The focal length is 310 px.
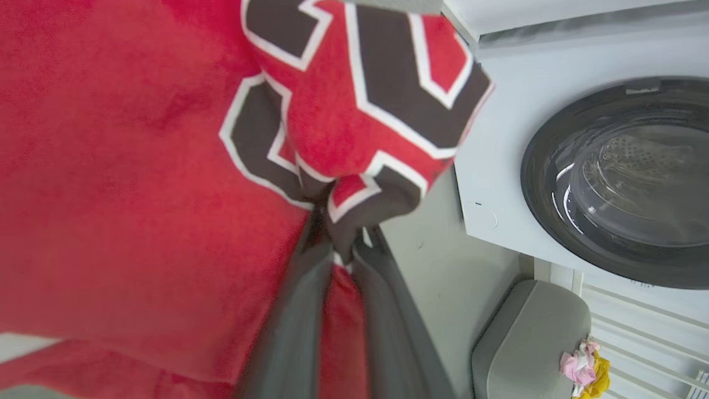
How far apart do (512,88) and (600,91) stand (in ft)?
0.503

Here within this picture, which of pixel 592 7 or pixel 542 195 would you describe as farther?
pixel 542 195

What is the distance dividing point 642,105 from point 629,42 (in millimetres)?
115

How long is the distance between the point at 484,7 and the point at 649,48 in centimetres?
33.1

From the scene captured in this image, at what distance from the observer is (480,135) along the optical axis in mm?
771

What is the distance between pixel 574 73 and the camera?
571 millimetres

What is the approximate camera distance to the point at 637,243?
2.231 ft

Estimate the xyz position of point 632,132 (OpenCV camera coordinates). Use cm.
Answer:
(51.7, -12.4, 57.4)

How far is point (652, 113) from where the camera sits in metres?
0.538

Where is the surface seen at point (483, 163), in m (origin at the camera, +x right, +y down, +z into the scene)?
(0.340, -0.096, 0.820)

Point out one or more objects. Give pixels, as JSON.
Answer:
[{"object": "washing machine", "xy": [625, 174]}]

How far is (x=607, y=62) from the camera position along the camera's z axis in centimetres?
53.1

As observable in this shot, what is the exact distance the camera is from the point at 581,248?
75.8 centimetres

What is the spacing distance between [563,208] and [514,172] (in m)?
0.138

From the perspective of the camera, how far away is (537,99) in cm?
63.5

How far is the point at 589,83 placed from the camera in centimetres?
57.6
